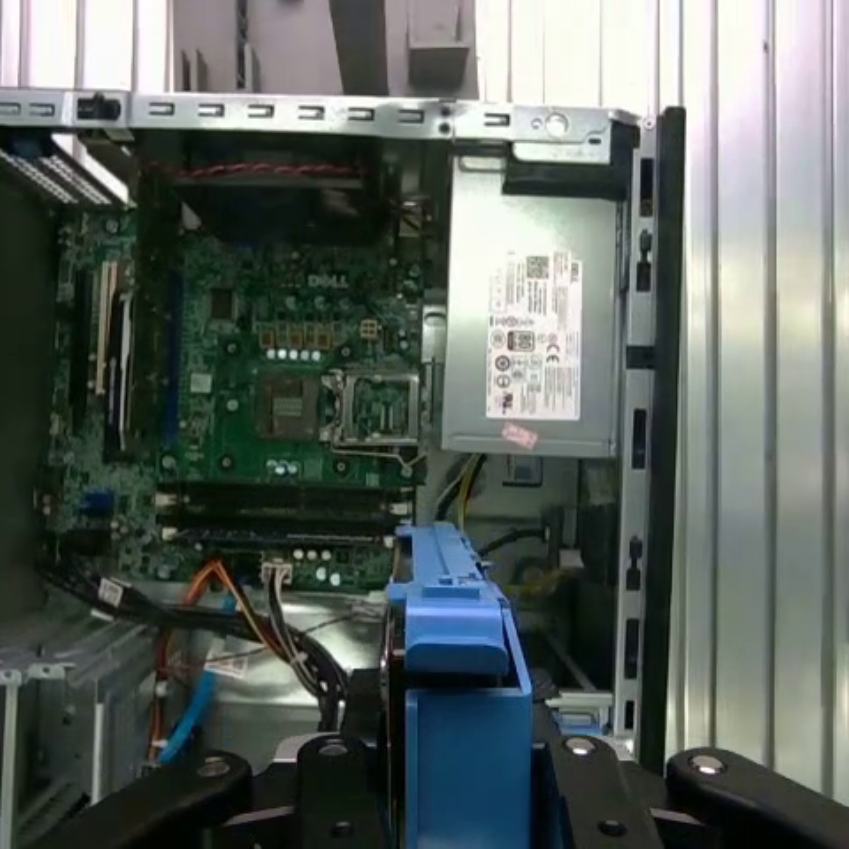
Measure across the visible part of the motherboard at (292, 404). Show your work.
Physical size ≈ 24.7 cm
Edge pixels: (54, 384), (427, 416)
Size in the image = sqrt((427 - 54)^2 + (416 - 384)^2) = 374 px
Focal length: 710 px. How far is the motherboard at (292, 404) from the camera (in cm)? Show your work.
Distance = focal length * physical size / size in the image = 710 * 24.7 / 374 = 46.9 cm
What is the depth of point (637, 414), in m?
0.31
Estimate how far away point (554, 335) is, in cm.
31.8
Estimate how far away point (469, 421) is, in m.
0.32
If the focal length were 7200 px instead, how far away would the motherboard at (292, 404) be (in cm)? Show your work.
Distance = focal length * physical size / size in the image = 7200 * 24.7 / 374 = 475.5 cm
